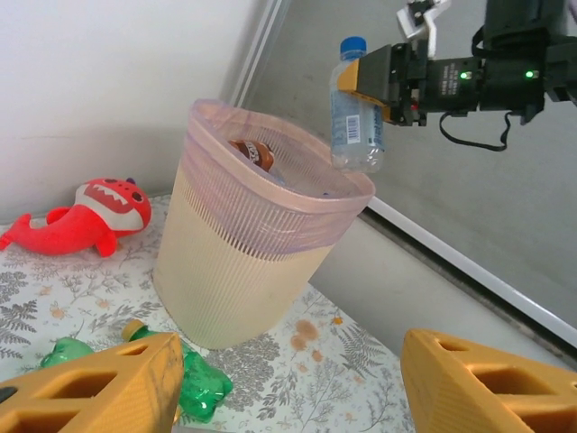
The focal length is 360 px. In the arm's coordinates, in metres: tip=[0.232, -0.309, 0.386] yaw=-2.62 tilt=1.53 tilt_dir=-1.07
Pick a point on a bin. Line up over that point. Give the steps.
Bin: at (234, 262)
Going straight down, the gripper lands: below the picture
Offset right in the picture ≈ 0.009 m
Offset up in the picture ≈ 0.294 m
Picture right, in the arm's axes = (cos(yaw), sin(yaw)) = (cos(-2.62), sin(-2.62)) = (-0.867, -0.498)
Picture up, in the arm's axes = (-sin(yaw), cos(yaw)) = (0.498, -0.867)
Move = offset right · picture right + offset up · picture up = 0.009 · (-0.867, -0.498) + 0.294 · (0.498, -0.867) = (0.139, -0.259) m
Goal = tip + move = (0.232, -0.309) + (0.139, -0.259) = (0.371, -0.568) m
Distance to move = √(0.139² + (-0.259)²) = 0.294 m
Lined up already (within 0.02 m)? 0.294 ≥ 0.02, so no
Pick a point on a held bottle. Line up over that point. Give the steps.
Held bottle: at (356, 114)
Going straight down, the gripper lands: below the picture
Offset right in the picture ≈ 0.076 m
Offset up in the picture ≈ 0.343 m
Picture right, in the arm's axes = (cos(yaw), sin(yaw)) = (cos(-2.62), sin(-2.62)) = (-0.867, -0.498)
Picture up, in the arm's axes = (-sin(yaw), cos(yaw)) = (0.498, -0.867)
Move = offset right · picture right + offset up · picture up = 0.076 · (-0.867, -0.498) + 0.343 · (0.498, -0.867) = (0.105, -0.335) m
Goal = tip + move = (0.232, -0.309) + (0.105, -0.335) = (0.337, -0.644) m
Distance to move = √(0.105² + (-0.335)²) = 0.351 m
Lined up already (within 0.02 m)? 0.351 ≥ 0.02, so no
